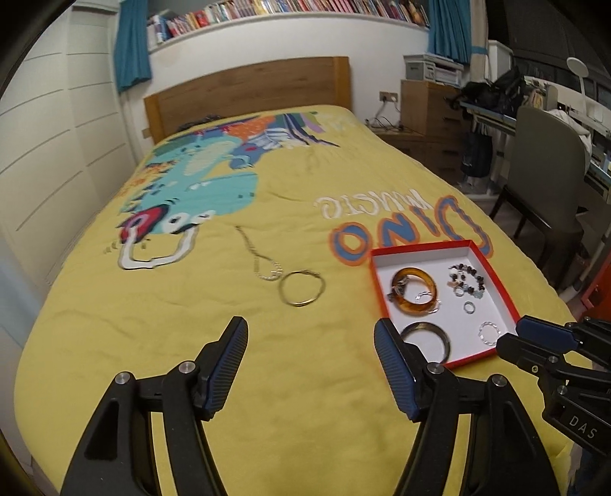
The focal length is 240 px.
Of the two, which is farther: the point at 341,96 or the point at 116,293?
the point at 341,96

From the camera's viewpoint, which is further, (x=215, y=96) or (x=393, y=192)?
(x=215, y=96)

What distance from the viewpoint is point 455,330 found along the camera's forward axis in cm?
27.7

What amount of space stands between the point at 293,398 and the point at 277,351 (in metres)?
0.066

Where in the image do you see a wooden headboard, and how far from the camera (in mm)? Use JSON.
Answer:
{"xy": [248, 91], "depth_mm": 1311}

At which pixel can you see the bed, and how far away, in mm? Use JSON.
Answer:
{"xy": [190, 343], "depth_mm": 294}

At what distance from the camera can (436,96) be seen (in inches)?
45.77

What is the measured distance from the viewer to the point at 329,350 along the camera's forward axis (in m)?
0.277

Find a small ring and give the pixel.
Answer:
(469,307)

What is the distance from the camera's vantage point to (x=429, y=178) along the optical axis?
636mm

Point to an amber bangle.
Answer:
(416,292)

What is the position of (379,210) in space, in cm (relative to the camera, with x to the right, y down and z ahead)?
(15.4, -11.0, 50.1)

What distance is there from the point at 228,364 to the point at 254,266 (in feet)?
1.054

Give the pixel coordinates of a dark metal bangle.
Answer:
[425, 336]

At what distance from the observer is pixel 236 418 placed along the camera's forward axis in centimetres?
21.8

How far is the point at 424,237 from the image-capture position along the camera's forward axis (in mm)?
409

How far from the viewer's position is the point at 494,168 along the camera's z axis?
1.298 metres

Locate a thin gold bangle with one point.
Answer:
[302, 288]

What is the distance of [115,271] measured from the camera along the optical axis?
42.4cm

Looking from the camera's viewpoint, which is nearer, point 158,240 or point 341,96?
point 158,240

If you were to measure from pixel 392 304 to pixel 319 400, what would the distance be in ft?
0.563

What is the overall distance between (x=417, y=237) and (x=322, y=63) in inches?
62.60

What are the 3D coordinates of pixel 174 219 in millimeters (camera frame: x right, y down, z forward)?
(-365, -108, 551)
